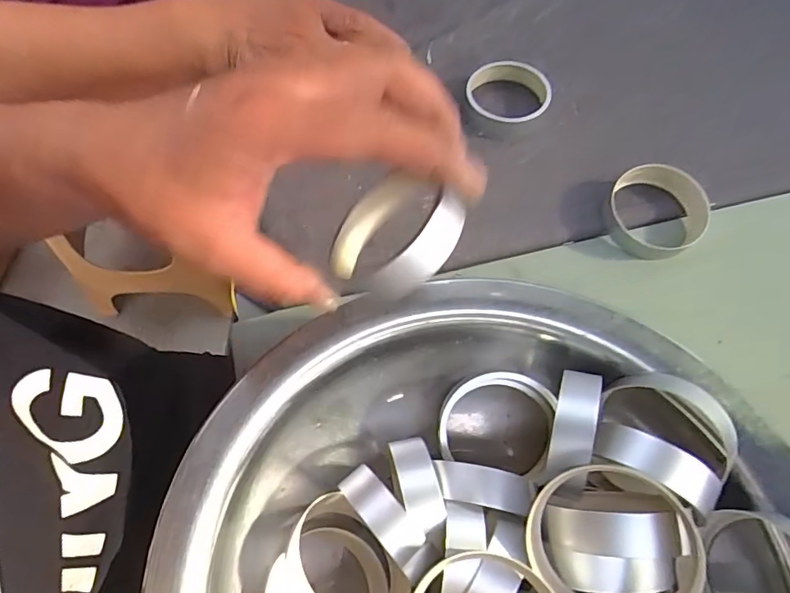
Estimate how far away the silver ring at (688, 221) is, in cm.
35.5
